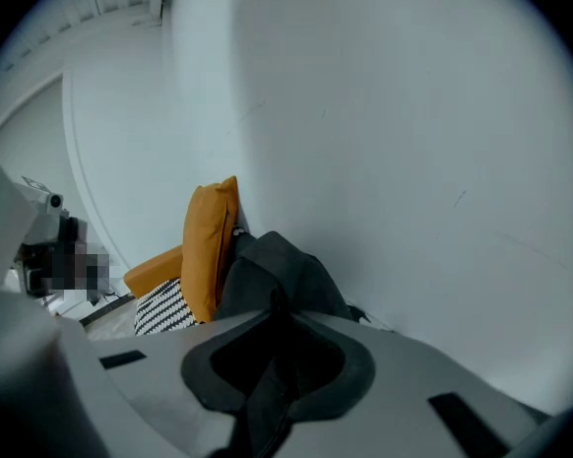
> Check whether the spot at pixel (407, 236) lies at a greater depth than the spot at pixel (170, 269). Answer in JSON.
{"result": false}
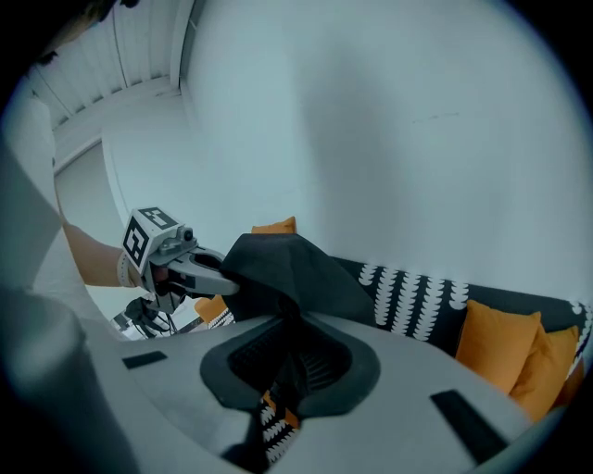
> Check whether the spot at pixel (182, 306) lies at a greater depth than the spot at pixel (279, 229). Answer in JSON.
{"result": true}
